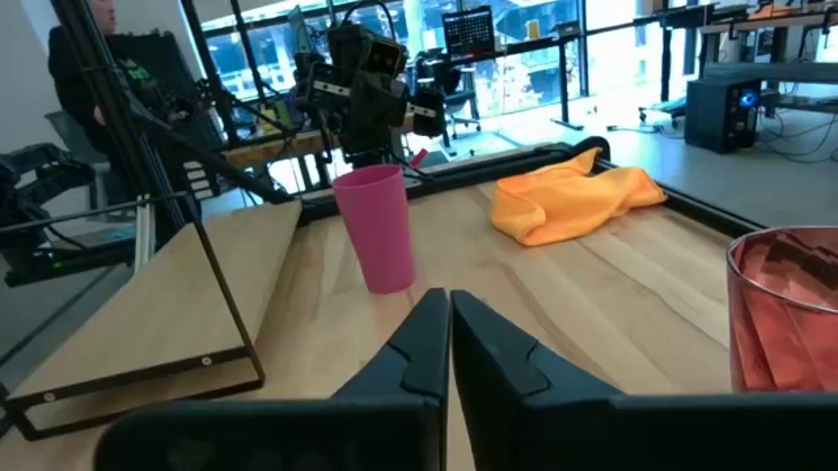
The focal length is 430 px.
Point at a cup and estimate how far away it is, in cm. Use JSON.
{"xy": [371, 195], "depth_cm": 42.7}
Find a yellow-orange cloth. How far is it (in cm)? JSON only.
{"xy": [557, 203], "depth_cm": 55.7}
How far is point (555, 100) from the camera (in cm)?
483.0
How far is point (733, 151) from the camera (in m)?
3.451
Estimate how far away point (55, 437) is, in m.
0.362
